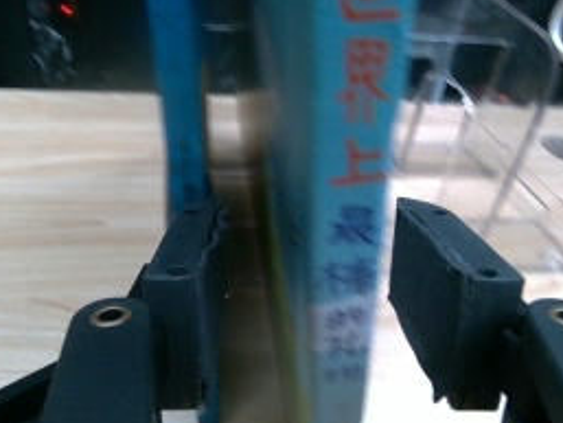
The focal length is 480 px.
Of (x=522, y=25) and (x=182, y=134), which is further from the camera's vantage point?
(x=522, y=25)

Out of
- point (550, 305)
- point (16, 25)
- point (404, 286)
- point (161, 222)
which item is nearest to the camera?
point (550, 305)

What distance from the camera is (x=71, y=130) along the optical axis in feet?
1.114

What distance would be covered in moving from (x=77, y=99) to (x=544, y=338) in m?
0.388

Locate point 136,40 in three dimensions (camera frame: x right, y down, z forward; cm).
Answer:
(-53.4, -63.0, 172.9)

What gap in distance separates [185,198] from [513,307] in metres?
0.058

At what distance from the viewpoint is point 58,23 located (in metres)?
1.584

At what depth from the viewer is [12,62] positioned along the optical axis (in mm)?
1257

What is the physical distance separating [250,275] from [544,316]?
185 mm

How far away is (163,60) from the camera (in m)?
0.071

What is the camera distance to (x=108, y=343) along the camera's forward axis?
62 mm

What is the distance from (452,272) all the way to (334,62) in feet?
0.167

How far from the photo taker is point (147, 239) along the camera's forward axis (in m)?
0.257

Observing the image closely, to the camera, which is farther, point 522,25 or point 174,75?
point 522,25

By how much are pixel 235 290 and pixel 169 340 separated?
163 mm

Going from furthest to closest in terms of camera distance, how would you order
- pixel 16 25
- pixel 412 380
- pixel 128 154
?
1. pixel 16 25
2. pixel 128 154
3. pixel 412 380

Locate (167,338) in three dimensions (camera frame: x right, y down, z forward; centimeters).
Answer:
(-1.8, 2.0, 7.3)

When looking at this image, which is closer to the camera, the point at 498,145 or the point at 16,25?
the point at 498,145

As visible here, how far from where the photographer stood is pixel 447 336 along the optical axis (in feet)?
0.258

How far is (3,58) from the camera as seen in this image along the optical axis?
124.4 centimetres

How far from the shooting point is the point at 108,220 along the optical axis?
0.266 m

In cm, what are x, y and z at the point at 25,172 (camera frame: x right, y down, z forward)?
(-16.1, -2.5, 29.2)
